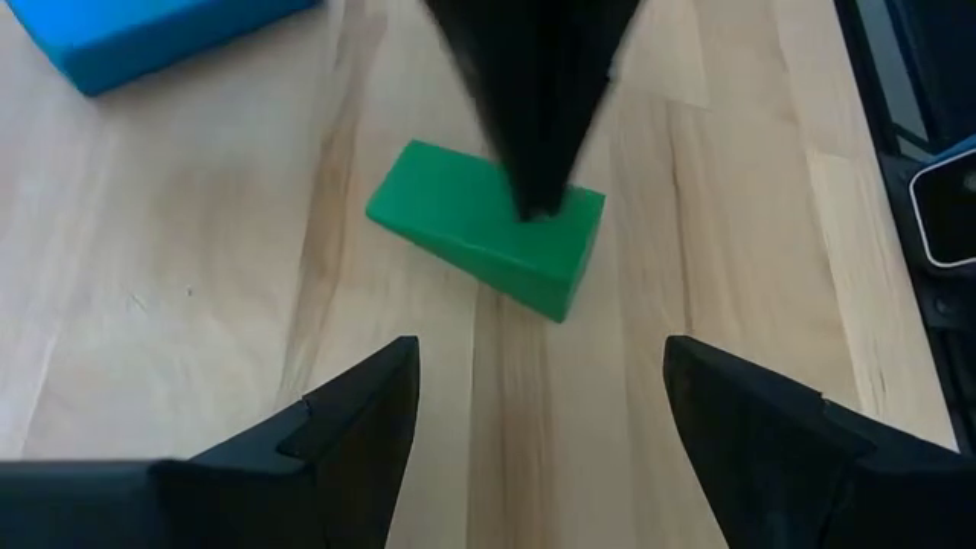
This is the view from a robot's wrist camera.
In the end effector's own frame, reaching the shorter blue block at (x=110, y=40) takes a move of 4 in left, 3 in up and 1 in forward.
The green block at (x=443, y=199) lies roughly 2 in from the fingertips.
